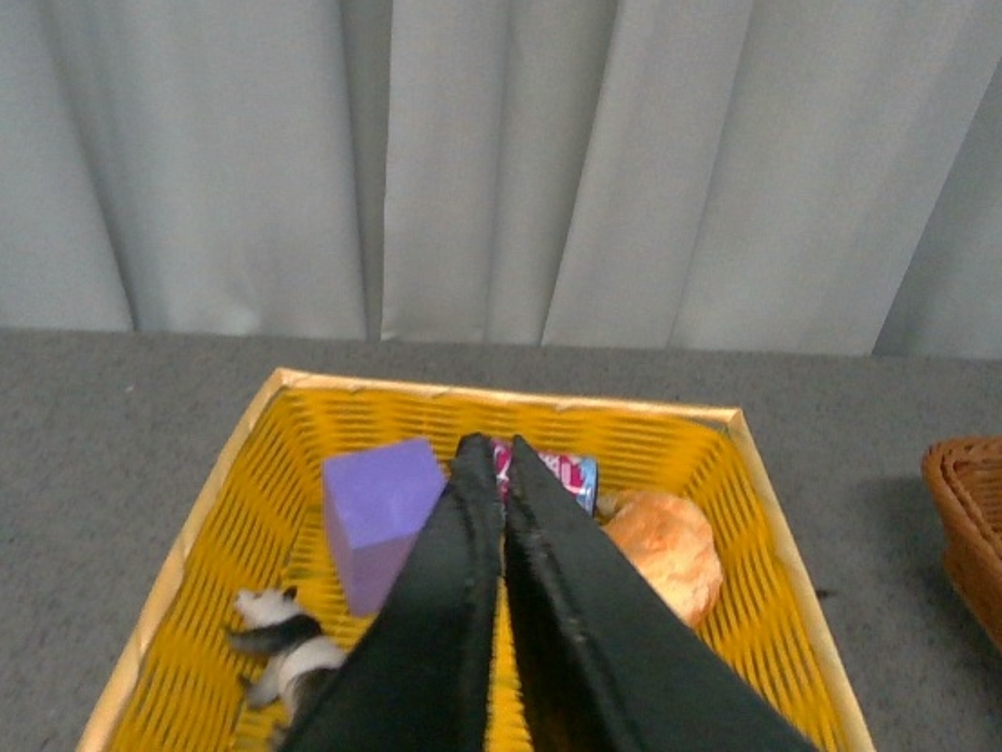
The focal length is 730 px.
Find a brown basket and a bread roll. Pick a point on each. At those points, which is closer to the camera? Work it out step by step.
Brown basket: pixel (963, 466), depth ≈ 39.1 cm
Bread roll: pixel (662, 530), depth ≈ 35.4 cm
Depths: 35.4 < 39.1
Answer: bread roll
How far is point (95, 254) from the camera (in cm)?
53.3
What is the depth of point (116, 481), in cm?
45.0
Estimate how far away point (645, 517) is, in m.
0.37
